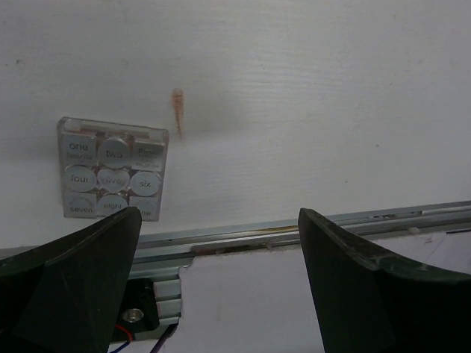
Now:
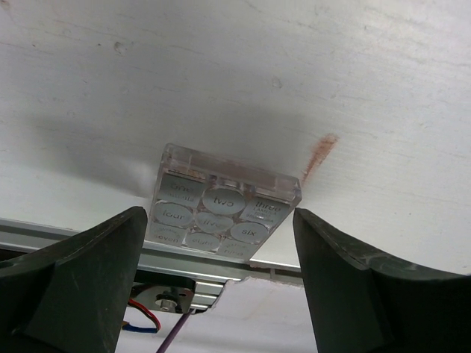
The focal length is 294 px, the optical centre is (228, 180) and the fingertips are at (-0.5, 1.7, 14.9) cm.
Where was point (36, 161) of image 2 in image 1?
out of view
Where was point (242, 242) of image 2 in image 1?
[144, 197]
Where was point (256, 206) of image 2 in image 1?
[139, 152]
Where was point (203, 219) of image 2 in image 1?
[105, 178]
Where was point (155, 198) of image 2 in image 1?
[62, 165]
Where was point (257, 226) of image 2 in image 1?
[148, 175]
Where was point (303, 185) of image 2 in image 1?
[181, 137]
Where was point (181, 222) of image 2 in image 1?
[89, 186]
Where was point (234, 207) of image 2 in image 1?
[123, 158]
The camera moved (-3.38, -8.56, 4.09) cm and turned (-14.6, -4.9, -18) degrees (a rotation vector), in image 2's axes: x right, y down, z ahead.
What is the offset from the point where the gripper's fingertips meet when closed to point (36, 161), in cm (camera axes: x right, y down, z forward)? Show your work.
Match in image 1: out of view, so can't triangulate
Depth ≈ 14.4 cm
Right of the camera = (x - centre x) · depth / focal length = (36 - 228) · 14.4 / 294 = -9.4 cm
Down from the camera = (y - centre y) · depth / focal length = (161 - 180) · 14.4 / 294 = -0.9 cm
Offset = (right, down, depth) - fingertips = (-9.4, -0.9, 14.4) - (-0.5, 1.7, 14.9) = (-8.9, -2.6, -0.5) cm
Would the fingertips close on that exact spot? no
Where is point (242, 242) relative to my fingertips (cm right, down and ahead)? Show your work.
Match in image 1: (144, 197)
Lens distortion: small
With the camera's turn undone = (144, 197) rotated by (14.6, 4.9, 18) degrees = (179, 100)
Shift in y = 100 - 242 = -142 px
Pixels from centre = 100 - 180 = -80 px
Depth = (focal length · move down - pixels from centre · move ahead) / shift = (294 · (-8.56) - (-80) · 4.09) / (-142) = (-2516.64 - (-327.2)) / (-142) = -2189.44 / (-142) = 15.4 cm
Right of the camera = (x - centre x) · depth / focal length = (242 - 228) · 15.4 / 294 = 0.7 cm
Down from the camera = (y - centre y) · depth / focal length = (242 - 180) · 15.4 / 294 = 3.2 cm
Offset = (right, down, depth) - fingertips = (0.7, 3.2, 15.4) - (-0.5, 1.7, 14.9) = (1.2, 1.5, 0.5) cm
Would the fingertips close on that exact spot? maybe
